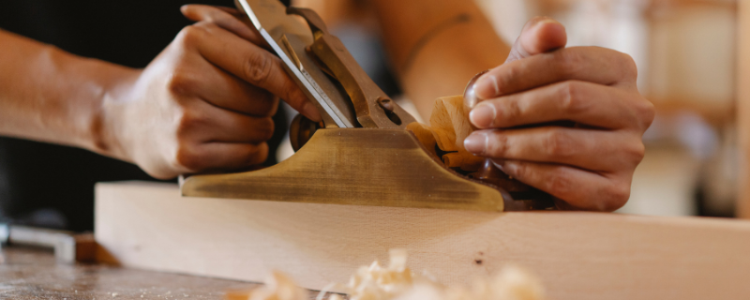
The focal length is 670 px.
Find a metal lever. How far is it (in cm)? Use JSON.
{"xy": [352, 78], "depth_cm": 41.7}
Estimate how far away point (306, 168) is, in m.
0.381
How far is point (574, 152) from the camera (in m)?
0.338
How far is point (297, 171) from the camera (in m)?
0.383
